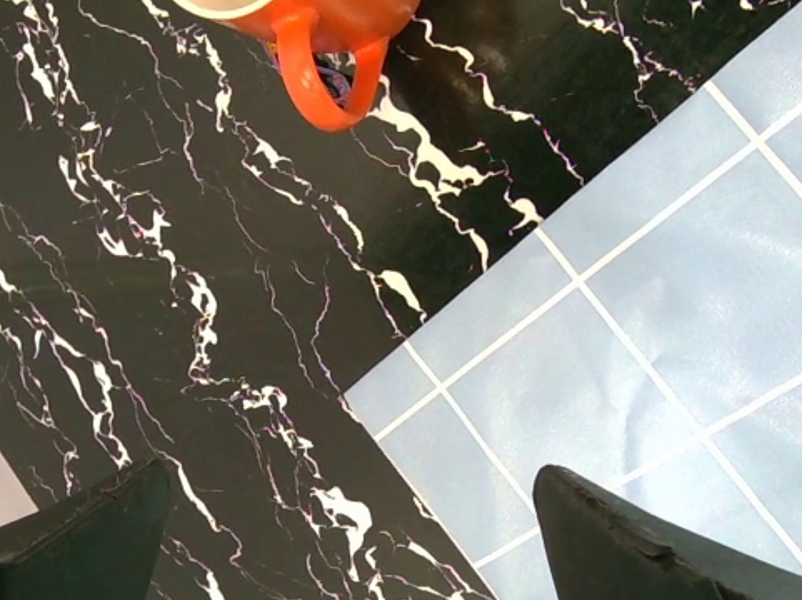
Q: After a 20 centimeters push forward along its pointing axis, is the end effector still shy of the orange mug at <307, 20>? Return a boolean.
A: False
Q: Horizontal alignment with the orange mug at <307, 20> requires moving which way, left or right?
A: Left.
